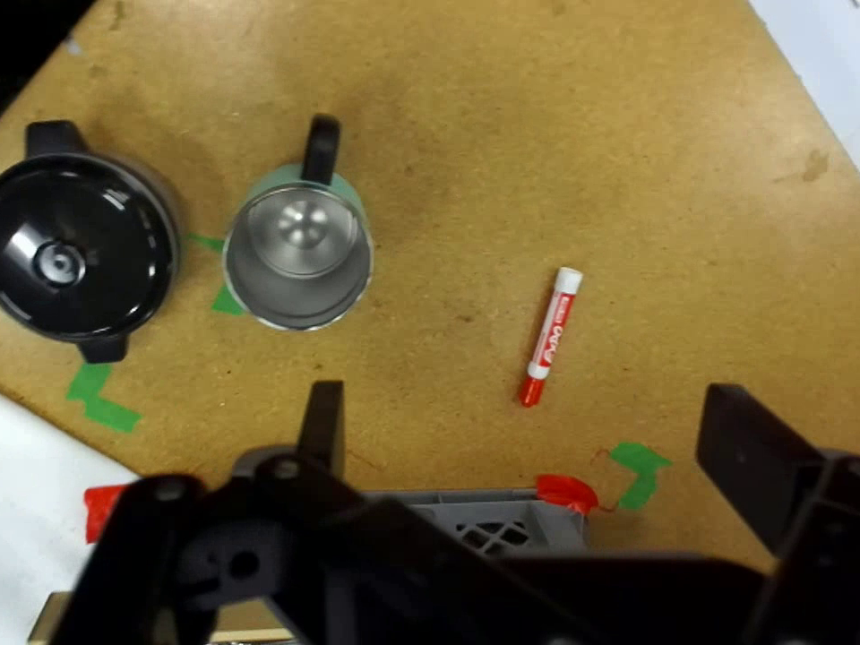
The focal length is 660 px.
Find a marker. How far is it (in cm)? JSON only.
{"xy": [550, 337], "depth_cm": 52.3}
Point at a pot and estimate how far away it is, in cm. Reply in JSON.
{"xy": [73, 247], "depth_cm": 39.9}
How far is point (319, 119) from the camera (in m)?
0.387
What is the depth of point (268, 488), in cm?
11.0
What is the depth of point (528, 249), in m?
0.514
